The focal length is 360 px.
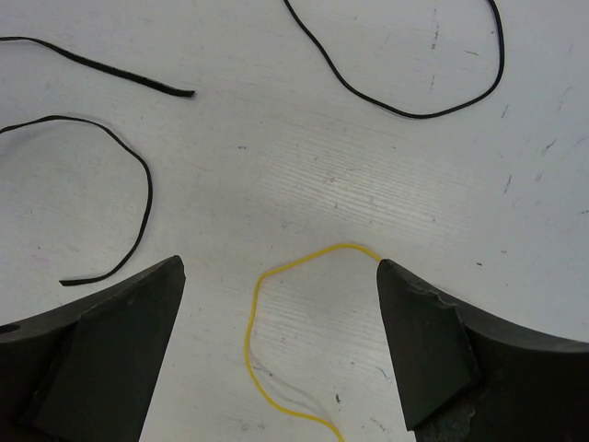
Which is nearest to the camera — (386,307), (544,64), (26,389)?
(26,389)

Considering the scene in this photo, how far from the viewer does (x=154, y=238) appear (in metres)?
0.326

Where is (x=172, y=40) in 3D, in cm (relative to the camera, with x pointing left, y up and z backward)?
(10.9, 16.6, -31.8)

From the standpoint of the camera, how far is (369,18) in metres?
0.299

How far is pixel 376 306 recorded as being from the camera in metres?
0.306

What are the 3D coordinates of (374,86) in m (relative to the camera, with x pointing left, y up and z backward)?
(-0.066, 0.118, -0.301)

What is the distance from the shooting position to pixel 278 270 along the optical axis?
0.313 m

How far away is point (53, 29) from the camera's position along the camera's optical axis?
33.0 cm

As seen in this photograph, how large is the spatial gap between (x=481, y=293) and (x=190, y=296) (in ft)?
0.821

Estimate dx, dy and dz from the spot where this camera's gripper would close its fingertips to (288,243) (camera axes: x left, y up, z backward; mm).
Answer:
(-1, 2, -163)

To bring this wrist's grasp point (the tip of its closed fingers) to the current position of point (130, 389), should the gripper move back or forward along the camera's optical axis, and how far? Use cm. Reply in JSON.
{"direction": "back", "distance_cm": 4.9}

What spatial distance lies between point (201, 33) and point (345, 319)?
0.280m

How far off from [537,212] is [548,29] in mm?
146

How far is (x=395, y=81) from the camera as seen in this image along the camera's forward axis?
299 mm

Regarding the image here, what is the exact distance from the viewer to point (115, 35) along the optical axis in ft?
1.062

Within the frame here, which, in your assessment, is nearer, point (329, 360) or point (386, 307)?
point (386, 307)

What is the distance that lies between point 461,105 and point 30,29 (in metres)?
0.393

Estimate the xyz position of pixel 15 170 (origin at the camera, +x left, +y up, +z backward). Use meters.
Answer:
(0.266, 0.053, -0.339)

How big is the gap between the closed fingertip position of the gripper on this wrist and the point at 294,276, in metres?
0.166

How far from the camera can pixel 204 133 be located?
318 millimetres

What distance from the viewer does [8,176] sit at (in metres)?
0.340

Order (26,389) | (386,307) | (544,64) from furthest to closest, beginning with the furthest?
(544,64)
(386,307)
(26,389)

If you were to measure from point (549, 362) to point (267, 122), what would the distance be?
0.945ft

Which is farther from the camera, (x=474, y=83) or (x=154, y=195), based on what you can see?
(x=154, y=195)

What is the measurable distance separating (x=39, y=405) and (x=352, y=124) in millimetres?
283

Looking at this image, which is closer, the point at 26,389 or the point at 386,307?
the point at 26,389

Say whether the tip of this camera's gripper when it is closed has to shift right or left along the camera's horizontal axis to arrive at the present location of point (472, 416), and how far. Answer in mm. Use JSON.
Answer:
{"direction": "right", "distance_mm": 44}
